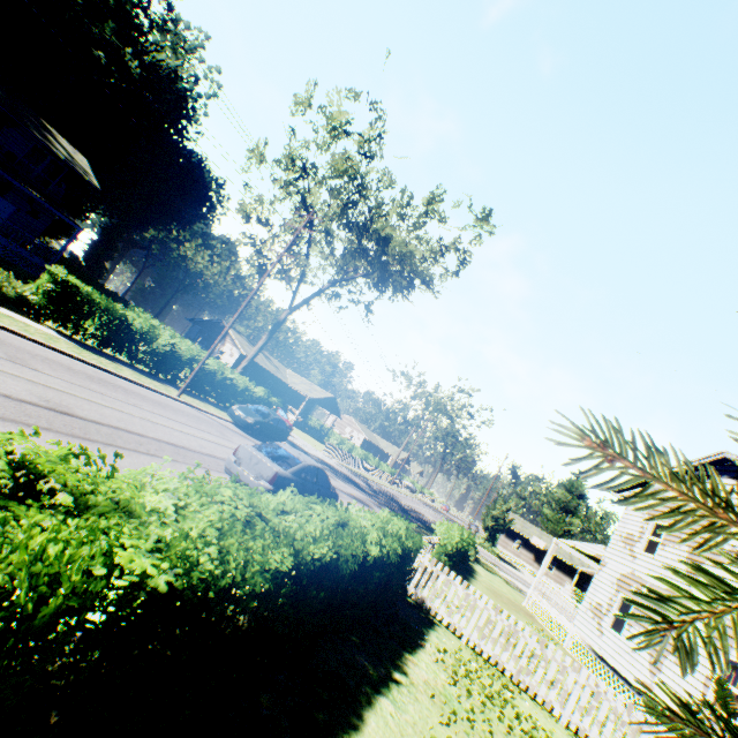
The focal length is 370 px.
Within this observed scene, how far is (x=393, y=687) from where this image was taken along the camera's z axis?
5.77m

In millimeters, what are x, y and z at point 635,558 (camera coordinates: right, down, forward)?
(11778, 8370, 16281)

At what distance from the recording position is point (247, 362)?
2733 centimetres

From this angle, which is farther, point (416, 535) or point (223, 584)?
point (416, 535)

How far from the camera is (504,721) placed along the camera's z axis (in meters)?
6.92

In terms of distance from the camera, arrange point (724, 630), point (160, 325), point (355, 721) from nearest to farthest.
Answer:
point (724, 630), point (355, 721), point (160, 325)

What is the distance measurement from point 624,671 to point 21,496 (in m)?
19.6

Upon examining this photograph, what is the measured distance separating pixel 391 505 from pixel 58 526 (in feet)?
100

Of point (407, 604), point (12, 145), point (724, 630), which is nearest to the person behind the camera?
point (724, 630)

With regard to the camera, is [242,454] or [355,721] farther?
[242,454]

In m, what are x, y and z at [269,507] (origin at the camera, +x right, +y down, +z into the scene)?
(-1.11, 1.54, 4.09)

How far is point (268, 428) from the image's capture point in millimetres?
21781

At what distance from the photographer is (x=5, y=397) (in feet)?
23.4

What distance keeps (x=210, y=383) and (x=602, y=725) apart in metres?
22.7

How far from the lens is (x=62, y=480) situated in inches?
91.6

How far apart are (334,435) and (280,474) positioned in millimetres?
57711

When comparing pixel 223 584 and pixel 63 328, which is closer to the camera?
pixel 223 584

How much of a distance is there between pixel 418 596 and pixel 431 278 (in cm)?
2536

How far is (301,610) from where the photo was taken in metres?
4.10

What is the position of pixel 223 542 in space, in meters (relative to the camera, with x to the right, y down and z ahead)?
(-1.12, 1.33, 2.82)

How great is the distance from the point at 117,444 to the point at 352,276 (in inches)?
939

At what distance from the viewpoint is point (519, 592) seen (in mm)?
27188

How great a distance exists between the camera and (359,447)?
63.2 metres
